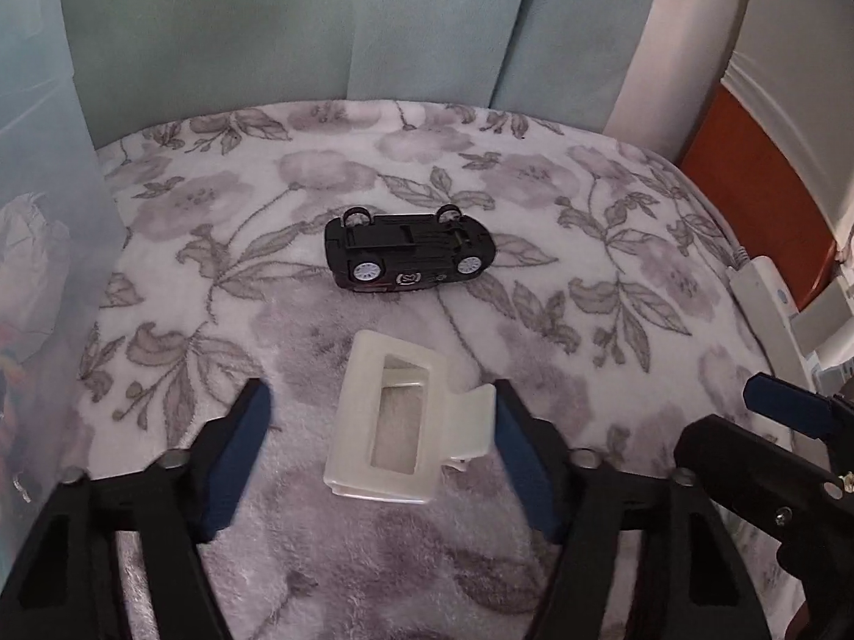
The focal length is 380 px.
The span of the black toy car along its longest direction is 7.2 cm.
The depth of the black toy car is 14.6 cm.
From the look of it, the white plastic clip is 10.6 cm from the camera.
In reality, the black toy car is 3.3 cm wide.
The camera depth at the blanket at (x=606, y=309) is 15.9 cm.
